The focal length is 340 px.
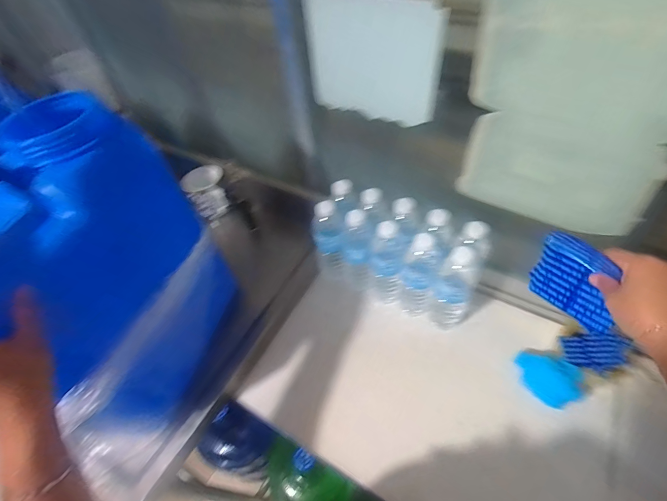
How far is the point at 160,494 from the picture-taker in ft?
1.80

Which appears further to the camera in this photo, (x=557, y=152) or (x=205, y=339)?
(x=205, y=339)

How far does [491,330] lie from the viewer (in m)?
0.66

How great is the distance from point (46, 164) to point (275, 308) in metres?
0.43

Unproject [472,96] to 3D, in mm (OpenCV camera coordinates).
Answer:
(190, -210, 465)

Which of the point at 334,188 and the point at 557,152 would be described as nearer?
the point at 557,152

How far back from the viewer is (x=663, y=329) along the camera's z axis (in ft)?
1.00

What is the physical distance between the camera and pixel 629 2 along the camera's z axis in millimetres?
332

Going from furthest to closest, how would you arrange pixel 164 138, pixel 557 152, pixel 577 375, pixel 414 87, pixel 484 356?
pixel 164 138
pixel 484 356
pixel 577 375
pixel 414 87
pixel 557 152

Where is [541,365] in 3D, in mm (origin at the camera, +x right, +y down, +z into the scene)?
(356, 196, 581)

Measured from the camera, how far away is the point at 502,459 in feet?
1.81

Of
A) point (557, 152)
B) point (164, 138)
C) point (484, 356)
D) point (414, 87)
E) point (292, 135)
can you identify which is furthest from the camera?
point (164, 138)

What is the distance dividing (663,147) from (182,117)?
1164 millimetres

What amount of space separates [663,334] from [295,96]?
610mm

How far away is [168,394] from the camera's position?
0.56 meters

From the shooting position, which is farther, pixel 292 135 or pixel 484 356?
pixel 292 135

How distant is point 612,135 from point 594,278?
0.17 m

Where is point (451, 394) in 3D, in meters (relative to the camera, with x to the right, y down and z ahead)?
(0.210, 0.256, 0.606)

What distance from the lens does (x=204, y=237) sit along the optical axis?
553 millimetres

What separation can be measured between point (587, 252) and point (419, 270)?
26.1cm

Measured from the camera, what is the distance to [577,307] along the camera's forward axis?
0.44 meters

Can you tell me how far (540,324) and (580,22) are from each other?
0.50m

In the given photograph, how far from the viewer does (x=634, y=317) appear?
327 millimetres
